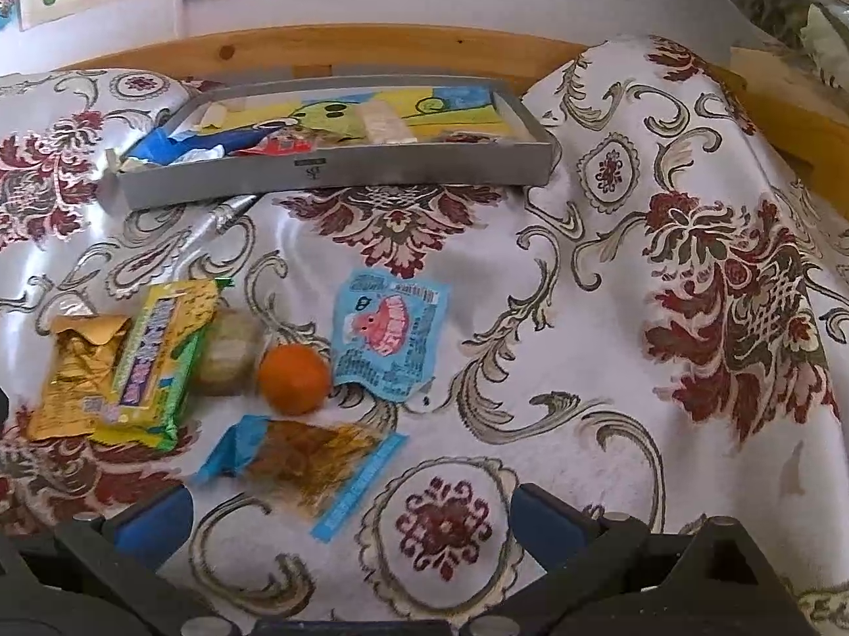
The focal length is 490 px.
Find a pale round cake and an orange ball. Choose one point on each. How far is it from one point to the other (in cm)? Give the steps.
Pale round cake: at (231, 351), depth ≈ 26.6 cm
Orange ball: at (295, 378), depth ≈ 25.1 cm
Offset across the image ≈ 4.0 cm
Depth offset = 26.6 - 25.1 = 1.5 cm
Straight-line distance = √(offset across the image² + depth offset²) = √(4.0² + 1.5²) = 4.3 cm
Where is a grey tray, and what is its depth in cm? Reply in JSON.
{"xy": [340, 170], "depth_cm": 34.7}
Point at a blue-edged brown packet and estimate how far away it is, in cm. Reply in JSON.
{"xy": [310, 462], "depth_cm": 20.8}
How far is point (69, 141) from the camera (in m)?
0.392
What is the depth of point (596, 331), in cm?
25.6
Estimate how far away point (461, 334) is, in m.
0.288
